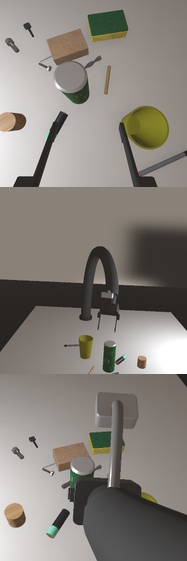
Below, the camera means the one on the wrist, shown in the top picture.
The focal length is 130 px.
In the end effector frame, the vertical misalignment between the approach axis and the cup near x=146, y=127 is nine centimetres down.
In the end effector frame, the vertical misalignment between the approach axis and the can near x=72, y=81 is three centimetres up.
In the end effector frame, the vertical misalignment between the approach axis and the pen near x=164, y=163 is seventeen centimetres down.
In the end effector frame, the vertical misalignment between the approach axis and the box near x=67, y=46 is five centimetres up.
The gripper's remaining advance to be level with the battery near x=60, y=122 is ten centimetres.
